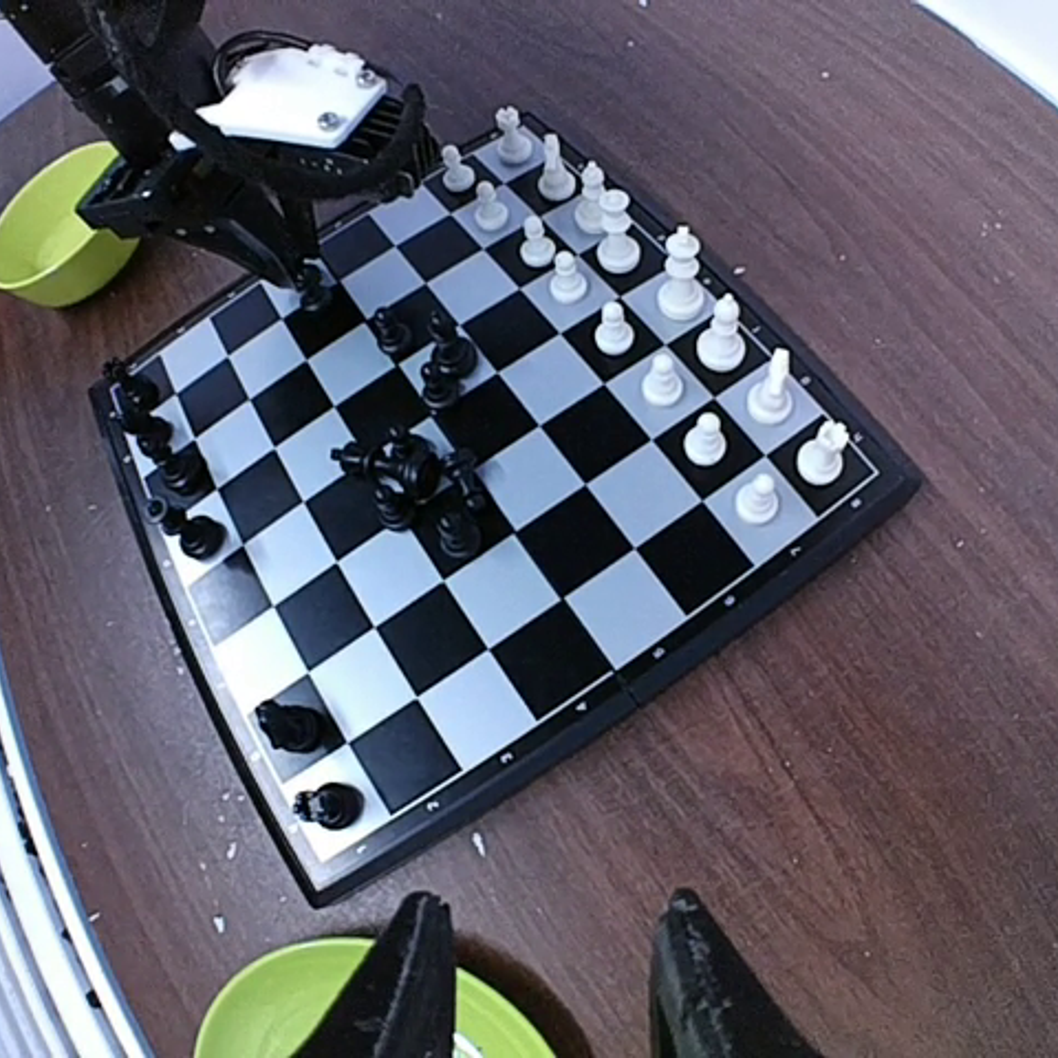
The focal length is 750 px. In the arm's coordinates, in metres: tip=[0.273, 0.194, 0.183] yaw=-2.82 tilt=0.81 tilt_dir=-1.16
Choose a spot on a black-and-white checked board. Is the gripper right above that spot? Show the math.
Black-and-white checked board: pixel (461, 677)
Going straight down, the gripper lands at: (598, 858)
Gap right in the picture ≈ -0.046 m
Gap up in the picture ≈ 0.066 m
Picture right, in the arm's axes = (cos(yaw), sin(yaw)) = (cos(-2.82), sin(-2.82)) = (-0.949, -0.316)
Picture up, in the arm's axes = (-sin(yaw), cos(yaw)) = (0.316, -0.949)
Move = gap right * picture right + gap up * picture up = -0.046 * (-0.949, -0.316) + 0.066 * (0.316, -0.949) = (0.065, -0.048) m
Goal = tip + move = (0.273, 0.194) + (0.065, -0.048) = (0.338, 0.146) m
Length of the move = sqrt(0.065^2 + (-0.048)^2) = 0.081 m
Lined up (within 0.02 m)? 0.081 >= 0.02, so no
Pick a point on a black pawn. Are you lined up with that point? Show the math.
Black pawn: pixel (294, 728)
Going straight down, the gripper lands at: (598, 858)
Gap right in the picture ≈ -0.105 m
Gap up in the picture ≈ 0.046 m
Picture right, in the arm's axes = (cos(yaw), sin(yaw)) = (cos(-2.82), sin(-2.82)) = (-0.949, -0.316)
Picture up, in the arm's axes = (-sin(yaw), cos(yaw)) = (0.316, -0.949)
Move = gap right * picture right + gap up * picture up = -0.105 * (-0.949, -0.316) + 0.046 * (0.316, -0.949) = (0.114, -0.010) m
Goal = tip + move = (0.273, 0.194) + (0.114, -0.010) = (0.387, 0.184) m
Length of the move = sqrt(0.114^2 + (-0.010)^2) = 0.114 m
Lined up (within 0.02 m)? 0.114 >= 0.02, so no
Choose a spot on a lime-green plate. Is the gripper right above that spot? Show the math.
Lime-green plate: pixel (278, 997)
Going straight down, the gripper lands at: (598, 858)
Gap right in the picture ≈ -0.121 m
Gap up in the picture ≈ -0.060 m
Picture right, in the arm's axes = (cos(yaw), sin(yaw)) = (cos(-2.82), sin(-2.82)) = (-0.949, -0.316)
Picture up, in the arm's axes = (-sin(yaw), cos(yaw)) = (0.316, -0.949)
Move = gap right * picture right + gap up * picture up = -0.121 * (-0.949, -0.316) + (-0.060) * (0.316, -0.949) = (0.096, 0.095) m
Goal = tip + move = (0.273, 0.194) + (0.096, 0.095) = (0.369, 0.289) m
Length of the move = sqrt(0.096^2 + 0.095^2) = 0.135 m
Lined up (within 0.02 m)? 0.135 >= 0.02, so no
